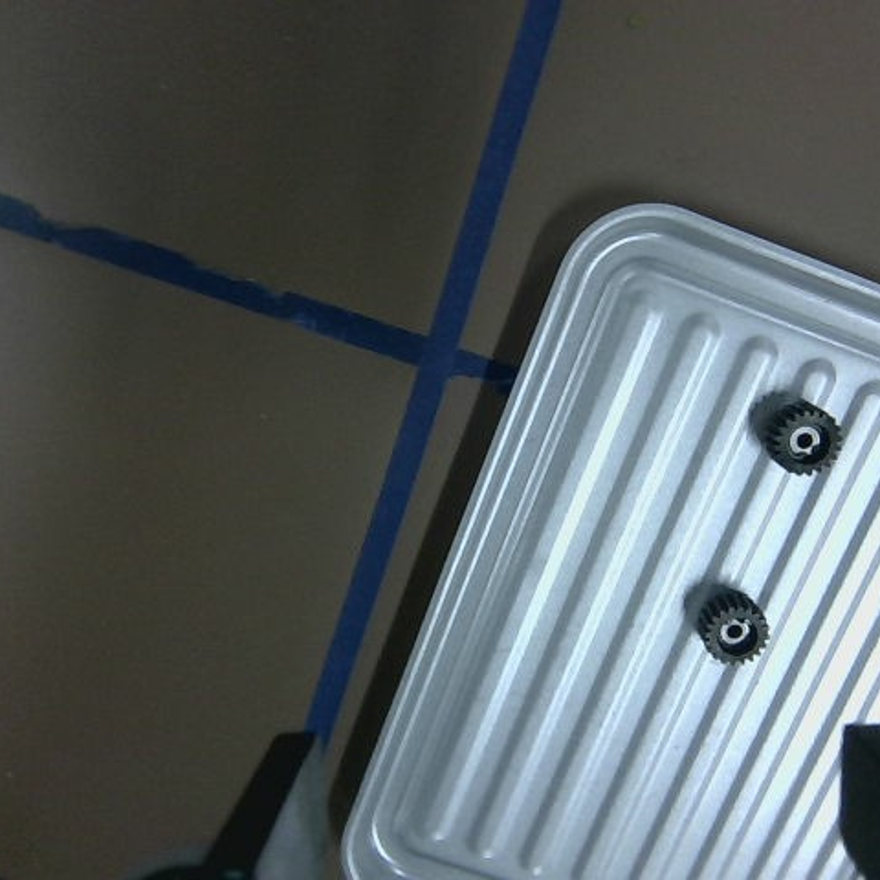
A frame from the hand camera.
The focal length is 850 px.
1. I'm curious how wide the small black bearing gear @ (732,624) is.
Roughly 2.1 cm.
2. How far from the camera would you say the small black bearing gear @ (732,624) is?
Looks like 28.3 cm.
